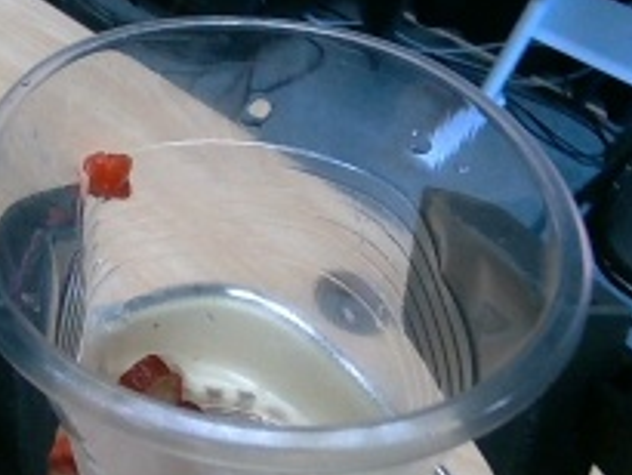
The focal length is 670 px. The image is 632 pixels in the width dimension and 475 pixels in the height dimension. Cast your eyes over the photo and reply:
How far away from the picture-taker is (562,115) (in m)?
2.080

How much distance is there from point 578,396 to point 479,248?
0.079 feet

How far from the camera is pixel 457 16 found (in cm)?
211.4

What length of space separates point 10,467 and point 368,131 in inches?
2.90

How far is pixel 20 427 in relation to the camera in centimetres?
7.1

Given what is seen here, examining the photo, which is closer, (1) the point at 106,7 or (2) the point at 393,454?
(2) the point at 393,454

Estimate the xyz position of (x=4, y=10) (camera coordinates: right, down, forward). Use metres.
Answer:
(-0.271, -0.200, 0.541)

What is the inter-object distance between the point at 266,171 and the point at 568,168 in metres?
1.874

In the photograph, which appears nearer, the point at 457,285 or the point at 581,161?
the point at 457,285

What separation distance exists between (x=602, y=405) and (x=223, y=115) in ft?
0.230

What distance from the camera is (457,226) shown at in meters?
0.101

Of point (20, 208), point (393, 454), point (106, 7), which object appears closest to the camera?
point (393, 454)

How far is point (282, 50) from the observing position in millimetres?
105

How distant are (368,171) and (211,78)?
0.103 feet

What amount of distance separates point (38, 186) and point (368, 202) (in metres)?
0.060

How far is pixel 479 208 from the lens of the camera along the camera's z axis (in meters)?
0.097

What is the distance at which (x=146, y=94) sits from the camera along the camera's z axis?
10.3 cm

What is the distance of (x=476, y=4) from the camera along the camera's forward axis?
206.9cm

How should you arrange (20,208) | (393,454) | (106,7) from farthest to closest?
1. (106,7)
2. (20,208)
3. (393,454)

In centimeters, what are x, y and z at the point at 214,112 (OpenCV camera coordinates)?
(-1.8, -2.1, 11.4)

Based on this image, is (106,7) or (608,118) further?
(608,118)

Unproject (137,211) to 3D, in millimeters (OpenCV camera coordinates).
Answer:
(-32, -5, 119)

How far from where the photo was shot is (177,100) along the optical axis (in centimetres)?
10.8
